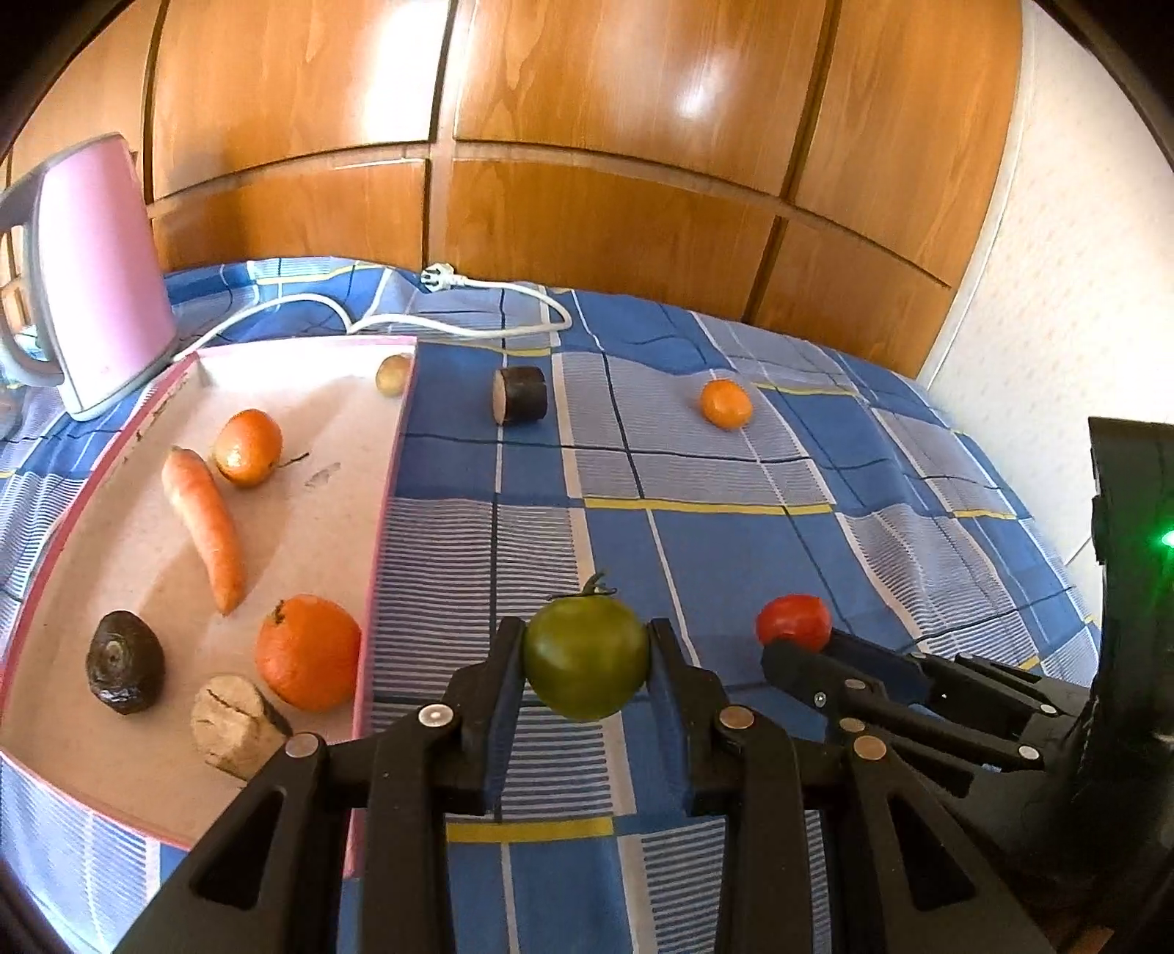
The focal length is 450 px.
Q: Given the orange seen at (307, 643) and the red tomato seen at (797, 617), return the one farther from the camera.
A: the red tomato
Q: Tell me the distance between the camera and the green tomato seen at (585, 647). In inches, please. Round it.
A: around 4 inches
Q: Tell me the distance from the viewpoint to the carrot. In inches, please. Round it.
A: around 6 inches
